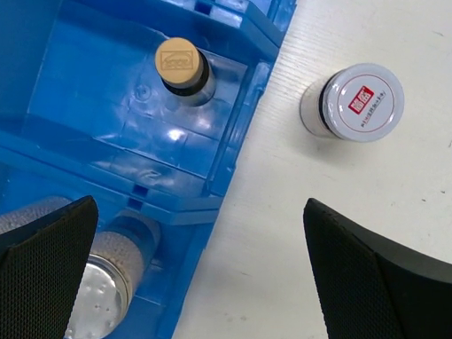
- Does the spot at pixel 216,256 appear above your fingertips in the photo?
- No.
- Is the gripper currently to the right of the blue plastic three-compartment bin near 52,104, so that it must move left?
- Yes.
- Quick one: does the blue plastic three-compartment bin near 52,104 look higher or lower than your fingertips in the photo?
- Higher.
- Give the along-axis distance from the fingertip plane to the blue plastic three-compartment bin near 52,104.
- 7.8 in.
